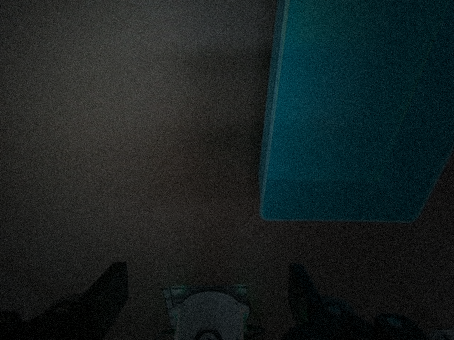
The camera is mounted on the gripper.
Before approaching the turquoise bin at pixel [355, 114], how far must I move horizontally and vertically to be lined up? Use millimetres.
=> right: 210 millimeters, up: 117 millimeters
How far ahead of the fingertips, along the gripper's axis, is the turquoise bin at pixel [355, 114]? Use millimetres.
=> roughly 274 millimeters
